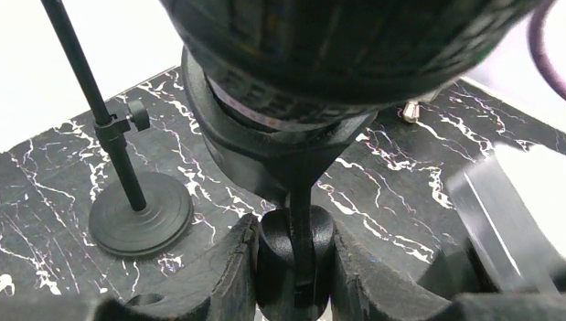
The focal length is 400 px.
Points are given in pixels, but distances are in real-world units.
The vector from the point at <533, 252> to the point at <449, 138> has a length of 48.4 cm.
The vector from the point at <165, 170> to the point at <317, 283> has a length of 41.8 cm.
The vector from the point at <253, 35> to the point at <199, 295> has a length of 4.9 cm.
Comparing how far the point at <169, 241> and the point at <253, 35> are from the camera, the nearer is the point at <253, 35>.
Relative to the camera, the point at <199, 295> sits at a depth of 7.4 cm.
